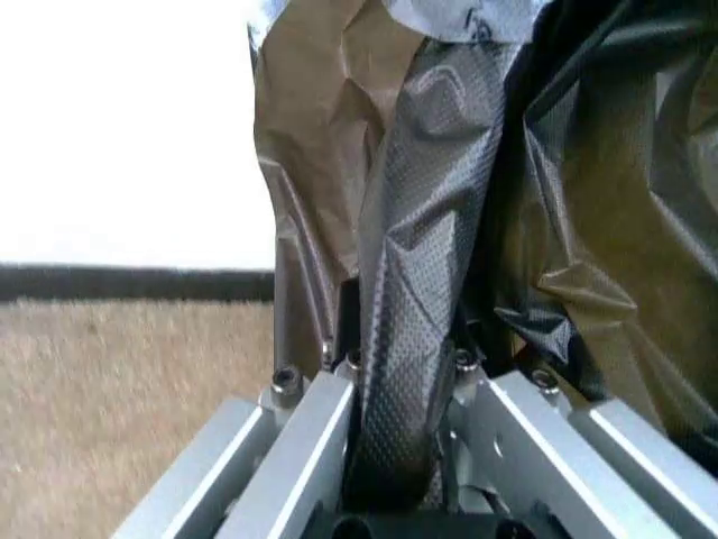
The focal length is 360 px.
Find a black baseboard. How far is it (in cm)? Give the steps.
Position in the image: (20, 281)
Edges: (136, 270), (136, 298)
Apparent span = 298 - 270 = 28 px
Actual span ~ 3.4 cm
Depth = focal length * actual span / apparent span = 360 * 3.4 / 28 = 43.7 cm
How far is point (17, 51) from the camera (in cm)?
27.6
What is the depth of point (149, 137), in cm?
34.5
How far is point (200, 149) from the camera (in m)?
0.364
